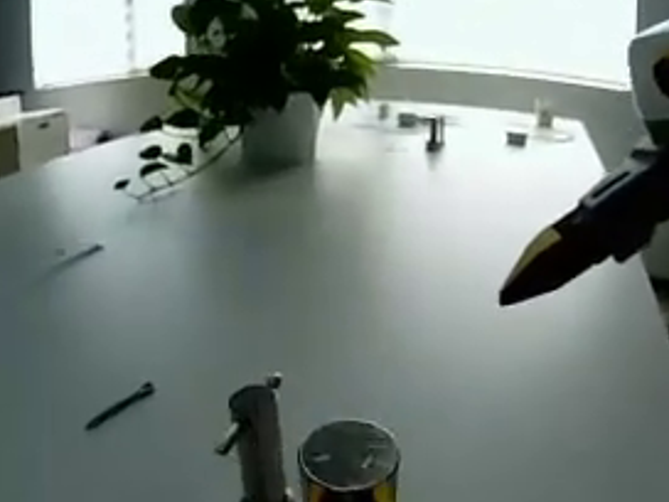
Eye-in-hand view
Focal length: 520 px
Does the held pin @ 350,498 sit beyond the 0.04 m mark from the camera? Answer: yes
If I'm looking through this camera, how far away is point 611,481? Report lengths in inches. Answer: approx. 8.9 in
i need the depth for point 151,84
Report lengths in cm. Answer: approx. 308.4 cm
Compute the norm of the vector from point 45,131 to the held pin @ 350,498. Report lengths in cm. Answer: approx. 334.3 cm
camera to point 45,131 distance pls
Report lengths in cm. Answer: approx. 280.6 cm
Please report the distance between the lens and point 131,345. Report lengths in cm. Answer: approx. 35.5 cm
